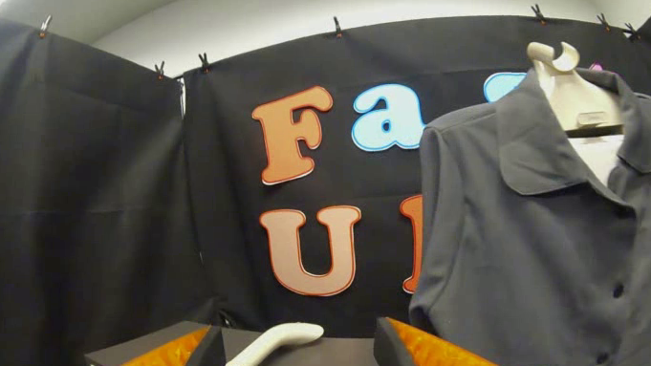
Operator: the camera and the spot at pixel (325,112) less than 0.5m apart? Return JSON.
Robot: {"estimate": false}
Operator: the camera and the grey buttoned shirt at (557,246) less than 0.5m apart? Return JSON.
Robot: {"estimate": true}
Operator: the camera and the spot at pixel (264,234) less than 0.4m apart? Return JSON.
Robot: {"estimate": false}
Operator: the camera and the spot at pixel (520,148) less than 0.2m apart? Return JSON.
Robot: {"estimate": false}
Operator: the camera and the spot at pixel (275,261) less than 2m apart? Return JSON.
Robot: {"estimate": true}
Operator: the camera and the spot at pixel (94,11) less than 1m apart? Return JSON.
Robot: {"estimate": false}
